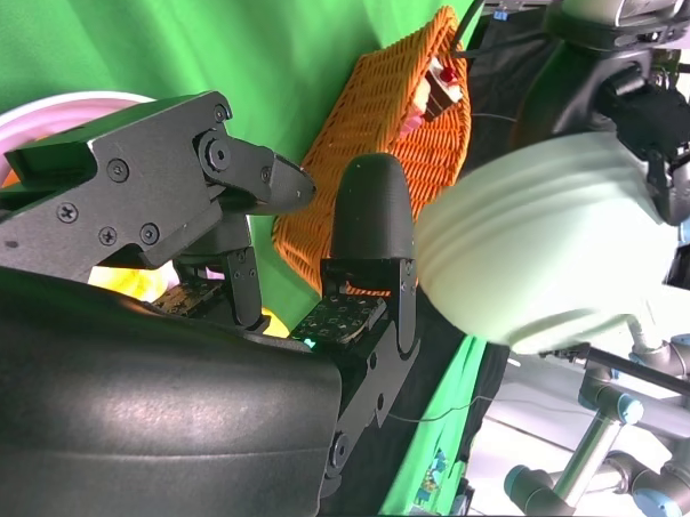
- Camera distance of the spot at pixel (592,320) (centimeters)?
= 31.8
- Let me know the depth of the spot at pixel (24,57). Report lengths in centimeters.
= 18.7
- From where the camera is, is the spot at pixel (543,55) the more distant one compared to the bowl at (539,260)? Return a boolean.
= true
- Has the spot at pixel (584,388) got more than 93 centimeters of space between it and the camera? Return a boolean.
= true
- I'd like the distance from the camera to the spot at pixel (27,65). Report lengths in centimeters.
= 18.9
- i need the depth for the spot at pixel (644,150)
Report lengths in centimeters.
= 25.7
